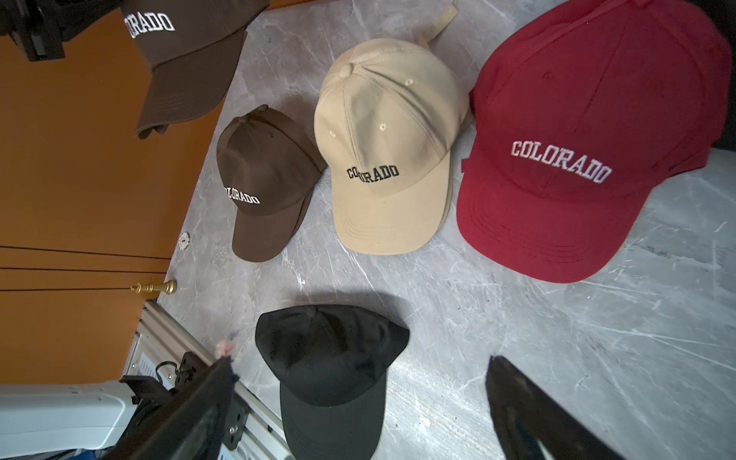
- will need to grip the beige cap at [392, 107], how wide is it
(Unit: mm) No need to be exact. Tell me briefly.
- Width-wise, the beige cap at [392, 107] comes in at 178 mm.
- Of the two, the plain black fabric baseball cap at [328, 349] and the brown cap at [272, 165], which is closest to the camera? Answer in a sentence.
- In the comparison between the plain black fabric baseball cap at [328, 349] and the brown cap at [272, 165], the closer to the camera is the plain black fabric baseball cap.
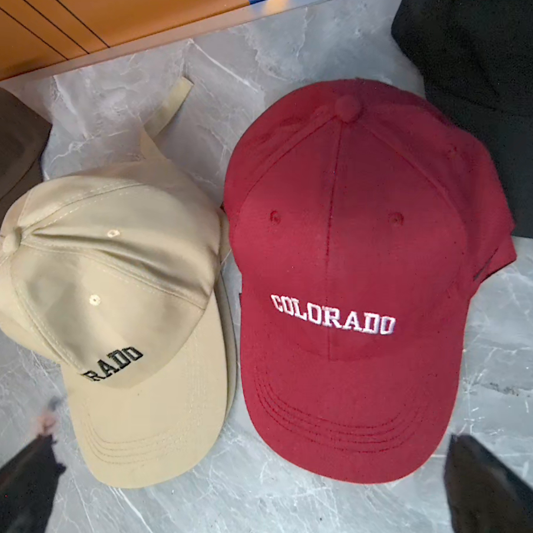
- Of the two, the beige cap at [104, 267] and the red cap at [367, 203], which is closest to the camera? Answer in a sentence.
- In the comparison between the beige cap at [104, 267] and the red cap at [367, 203], the closer to the camera is the red cap.
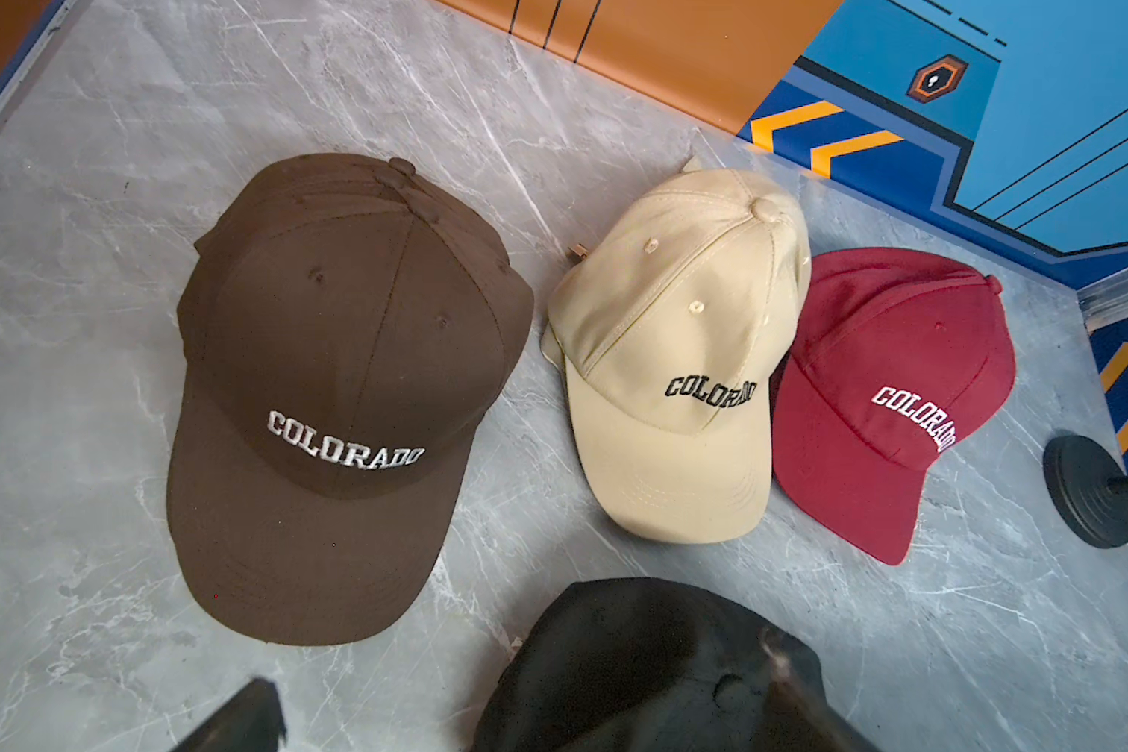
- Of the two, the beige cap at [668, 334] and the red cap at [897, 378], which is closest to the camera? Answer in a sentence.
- In the comparison between the beige cap at [668, 334] and the red cap at [897, 378], the closer to the camera is the beige cap.
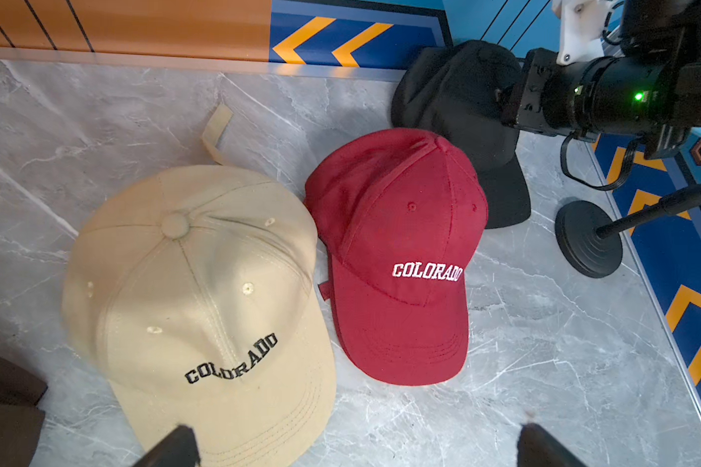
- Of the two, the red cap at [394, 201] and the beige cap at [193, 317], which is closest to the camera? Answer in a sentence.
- In the comparison between the red cap at [394, 201] and the beige cap at [193, 317], the closer to the camera is the beige cap.
